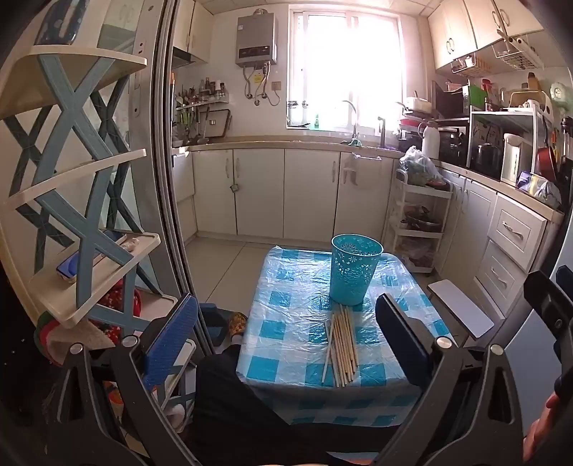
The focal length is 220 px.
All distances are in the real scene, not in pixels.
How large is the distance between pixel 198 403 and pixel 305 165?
1.390 meters

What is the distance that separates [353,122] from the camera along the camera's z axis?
171.5 cm

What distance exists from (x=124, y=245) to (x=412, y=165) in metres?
1.347

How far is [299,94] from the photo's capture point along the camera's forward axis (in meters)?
1.720

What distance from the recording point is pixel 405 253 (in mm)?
1318

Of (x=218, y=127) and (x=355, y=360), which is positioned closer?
(x=355, y=360)

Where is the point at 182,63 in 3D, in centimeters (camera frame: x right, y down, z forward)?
(-81.9, -134.8, 122.0)

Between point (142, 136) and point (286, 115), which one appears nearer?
point (142, 136)

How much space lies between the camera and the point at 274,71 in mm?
1592

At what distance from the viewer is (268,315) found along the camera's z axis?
20.42 inches

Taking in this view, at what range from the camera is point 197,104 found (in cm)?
165.0

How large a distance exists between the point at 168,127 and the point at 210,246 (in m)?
1.364

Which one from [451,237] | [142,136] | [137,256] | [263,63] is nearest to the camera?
[137,256]

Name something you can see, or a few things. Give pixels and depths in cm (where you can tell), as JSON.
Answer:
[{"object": "blue-and-white checked cover", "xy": [287, 323], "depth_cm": 49.9}, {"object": "blue-and-cream shelf rack", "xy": [90, 215]}, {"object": "empty teal cut-out basket", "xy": [355, 269], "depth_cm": 49.9}, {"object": "white trolley", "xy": [419, 222], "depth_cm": 118.5}]

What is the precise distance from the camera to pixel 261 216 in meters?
1.626

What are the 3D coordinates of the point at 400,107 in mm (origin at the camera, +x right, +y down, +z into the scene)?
(1021, -1123, 1526)

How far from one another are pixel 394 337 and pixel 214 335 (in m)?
0.915

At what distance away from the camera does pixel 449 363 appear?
0.051 m
